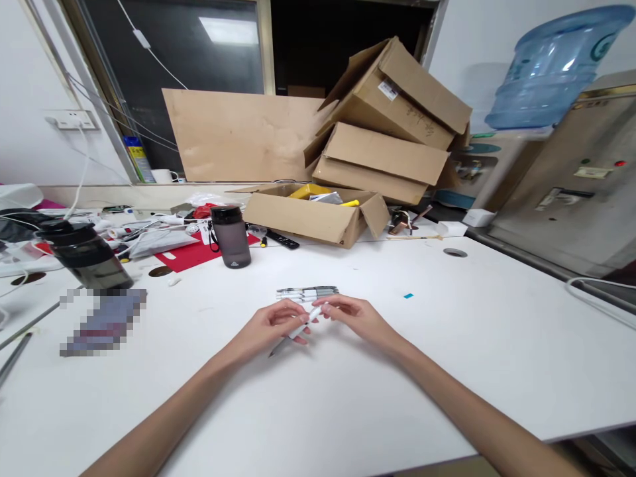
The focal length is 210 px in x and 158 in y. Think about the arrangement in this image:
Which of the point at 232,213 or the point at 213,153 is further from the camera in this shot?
the point at 213,153

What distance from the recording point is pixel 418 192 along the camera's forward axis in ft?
2.762

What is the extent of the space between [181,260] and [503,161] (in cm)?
125.7

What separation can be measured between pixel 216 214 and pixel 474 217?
3.080 feet

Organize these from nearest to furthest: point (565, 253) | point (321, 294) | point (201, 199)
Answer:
point (321, 294) → point (565, 253) → point (201, 199)

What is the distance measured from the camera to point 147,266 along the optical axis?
1.857ft

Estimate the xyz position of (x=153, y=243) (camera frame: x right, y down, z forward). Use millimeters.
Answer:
(-505, 19, 607)

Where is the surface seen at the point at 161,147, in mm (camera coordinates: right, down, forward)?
(-799, -615, 1003)

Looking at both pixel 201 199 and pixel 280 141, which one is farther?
pixel 280 141

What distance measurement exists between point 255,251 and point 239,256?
10.8 centimetres

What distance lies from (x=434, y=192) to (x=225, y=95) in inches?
47.83

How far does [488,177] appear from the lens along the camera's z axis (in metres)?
0.911

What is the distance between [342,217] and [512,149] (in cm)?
78.6

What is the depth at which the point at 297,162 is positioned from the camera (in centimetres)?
111.3

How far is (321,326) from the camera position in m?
0.404

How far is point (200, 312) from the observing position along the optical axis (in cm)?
42.8

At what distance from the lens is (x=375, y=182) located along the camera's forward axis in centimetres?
83.4

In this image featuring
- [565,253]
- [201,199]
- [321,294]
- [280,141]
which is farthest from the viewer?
[280,141]

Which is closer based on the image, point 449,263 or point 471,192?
point 449,263

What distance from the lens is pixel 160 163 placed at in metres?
1.048

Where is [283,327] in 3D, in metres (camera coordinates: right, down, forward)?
(-0.054, 0.179, 0.318)

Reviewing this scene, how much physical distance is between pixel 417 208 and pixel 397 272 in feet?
2.377

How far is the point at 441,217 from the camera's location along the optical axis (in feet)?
3.266
